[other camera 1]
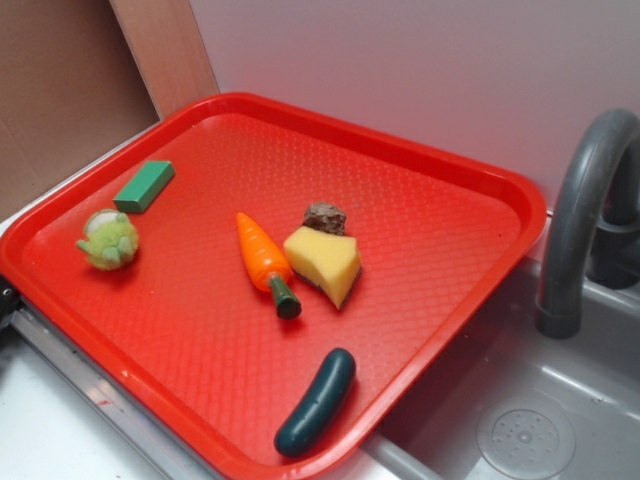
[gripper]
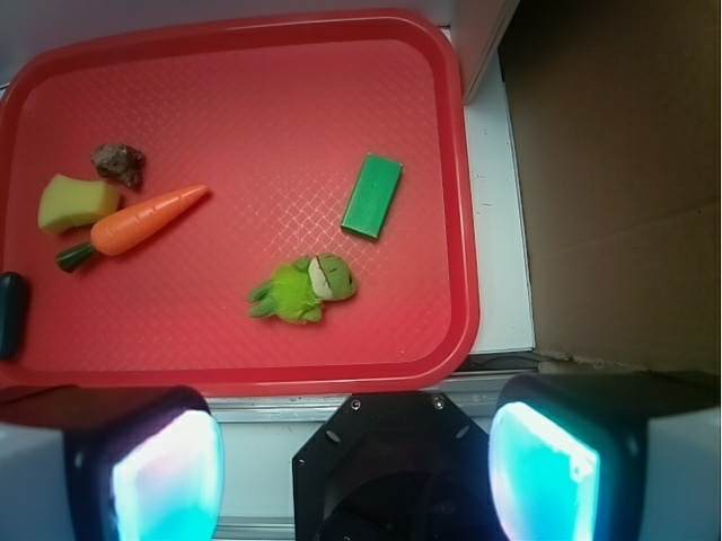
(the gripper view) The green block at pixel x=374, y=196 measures 30 millimeters across.
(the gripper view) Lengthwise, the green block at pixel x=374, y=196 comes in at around 63 millimeters.
